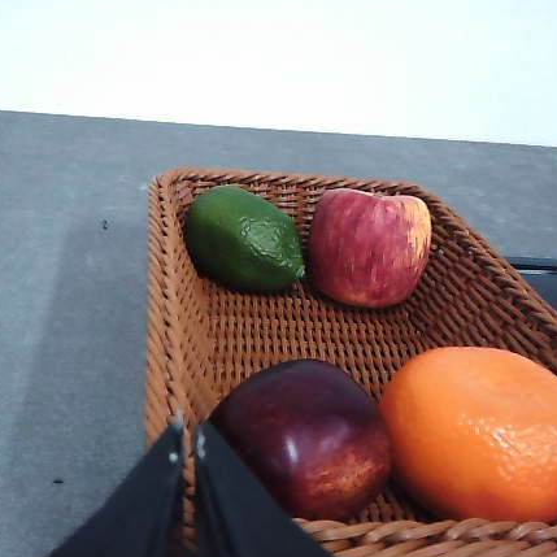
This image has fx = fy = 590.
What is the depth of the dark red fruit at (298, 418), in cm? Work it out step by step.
Physical size: about 5.8 cm
Endpoints: (259, 372), (369, 502)
Size in pixels = sqrt((369 - 259)^2 + (502 - 372)^2) = 170 px
Depth = focal length * physical size / size in pixels = 590 * 5.8 / 170 = 20.1 cm
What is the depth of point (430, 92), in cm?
71.0
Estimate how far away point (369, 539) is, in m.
0.167
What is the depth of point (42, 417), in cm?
28.7
